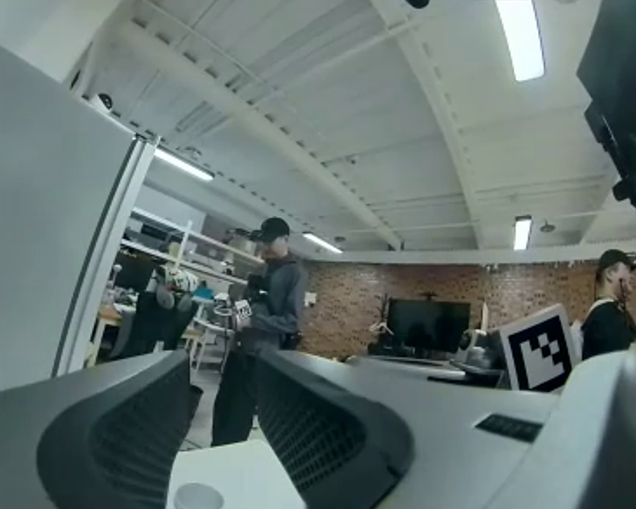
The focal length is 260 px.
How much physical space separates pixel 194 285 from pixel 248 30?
203.5 centimetres

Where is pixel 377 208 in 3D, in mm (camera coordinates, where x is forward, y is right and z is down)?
(4353, 964, -720)

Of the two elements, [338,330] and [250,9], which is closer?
[250,9]

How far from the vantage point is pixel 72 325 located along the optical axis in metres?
0.401

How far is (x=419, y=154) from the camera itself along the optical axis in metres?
2.852

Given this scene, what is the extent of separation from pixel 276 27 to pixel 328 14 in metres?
0.384

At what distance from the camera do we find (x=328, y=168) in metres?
3.366

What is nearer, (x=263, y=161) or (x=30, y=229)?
(x=30, y=229)

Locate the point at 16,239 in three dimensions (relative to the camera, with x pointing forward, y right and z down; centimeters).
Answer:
(28.3, -54.5, -0.5)

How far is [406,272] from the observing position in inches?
216.75

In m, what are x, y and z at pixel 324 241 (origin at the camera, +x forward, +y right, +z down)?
(5.210, 0.140, -0.247)

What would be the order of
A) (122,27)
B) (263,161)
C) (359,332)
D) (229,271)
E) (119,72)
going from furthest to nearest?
(359,332), (229,271), (263,161), (119,72), (122,27)

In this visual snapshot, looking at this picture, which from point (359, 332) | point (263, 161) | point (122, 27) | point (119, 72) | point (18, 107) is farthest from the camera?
point (359, 332)

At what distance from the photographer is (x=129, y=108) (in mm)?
2302

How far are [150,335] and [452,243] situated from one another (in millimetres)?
5287

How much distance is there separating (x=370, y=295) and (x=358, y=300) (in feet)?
0.905

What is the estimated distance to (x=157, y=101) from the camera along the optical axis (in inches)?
86.80

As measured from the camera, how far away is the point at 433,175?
3.215 m

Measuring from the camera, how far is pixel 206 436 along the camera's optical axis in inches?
75.59

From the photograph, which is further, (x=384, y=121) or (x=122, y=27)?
(x=384, y=121)

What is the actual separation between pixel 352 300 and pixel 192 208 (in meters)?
3.766

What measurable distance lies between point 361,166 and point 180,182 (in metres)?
2.748

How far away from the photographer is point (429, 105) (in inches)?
84.37
